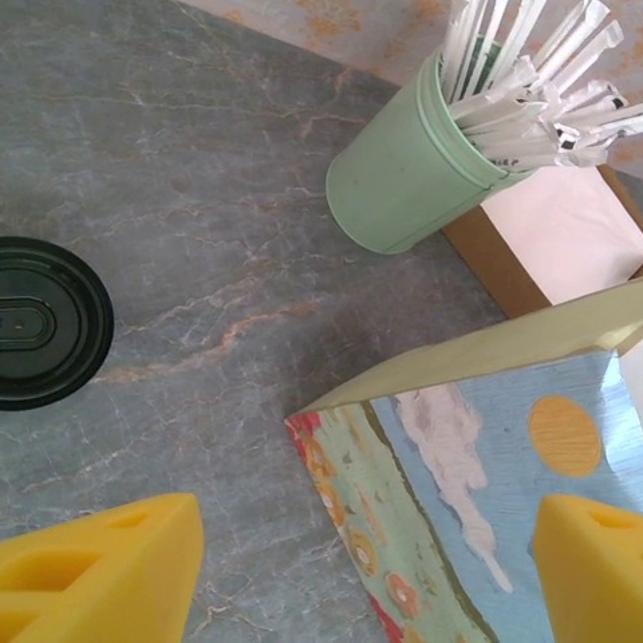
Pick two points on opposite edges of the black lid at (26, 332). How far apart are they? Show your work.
Physical size ≈ 8.9 cm
Endpoints: (26, 239), (26, 409)
Size in pixels = 409 − 239 = 170 px
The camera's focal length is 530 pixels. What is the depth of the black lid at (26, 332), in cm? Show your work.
Depth = focal length × physical size / size in pixels = 530 × 8.9 / 170 = 27.7 cm
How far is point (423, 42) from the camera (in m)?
0.490
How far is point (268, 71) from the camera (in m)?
0.458
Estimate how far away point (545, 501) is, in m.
0.090
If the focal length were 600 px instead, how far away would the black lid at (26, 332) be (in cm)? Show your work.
Depth = focal length × physical size / size in pixels = 600 × 8.9 / 170 = 31.4 cm
